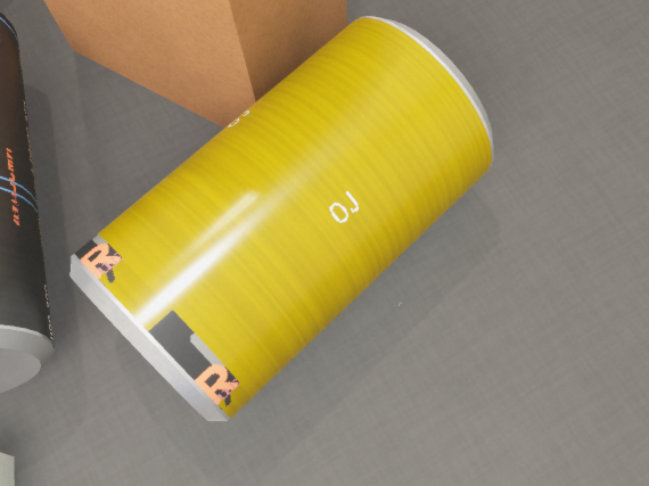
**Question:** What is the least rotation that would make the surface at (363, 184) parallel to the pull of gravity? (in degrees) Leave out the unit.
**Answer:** 58

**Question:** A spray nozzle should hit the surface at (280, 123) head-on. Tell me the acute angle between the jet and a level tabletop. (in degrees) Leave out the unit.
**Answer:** 71

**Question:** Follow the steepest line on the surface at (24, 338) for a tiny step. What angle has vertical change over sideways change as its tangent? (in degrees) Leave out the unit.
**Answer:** 78

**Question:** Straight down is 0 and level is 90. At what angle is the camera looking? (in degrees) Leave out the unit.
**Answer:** 21

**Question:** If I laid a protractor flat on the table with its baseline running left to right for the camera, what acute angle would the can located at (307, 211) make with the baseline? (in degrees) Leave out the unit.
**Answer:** 44

